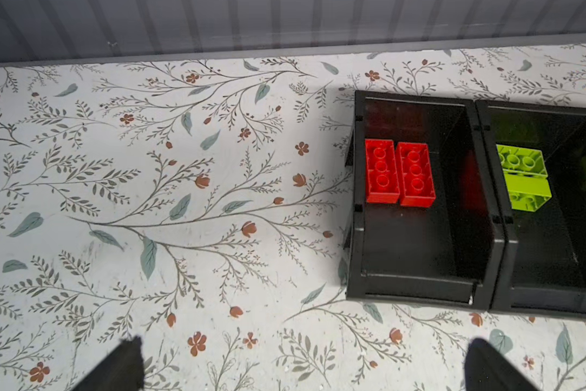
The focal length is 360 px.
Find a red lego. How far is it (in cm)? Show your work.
Location: (414, 156)
Opposite edges: (414, 143), (418, 206)
Size in the image = √((418 − 414)² + (206 − 143)²) = 63 px
Actual size ≈ 6.4 cm
Depth = focal length × actual size / size in the image = 360 × 6.4 / 63 = 36.6 cm
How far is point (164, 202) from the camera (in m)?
0.38
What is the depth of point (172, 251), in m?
0.35
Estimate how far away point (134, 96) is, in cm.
45.3
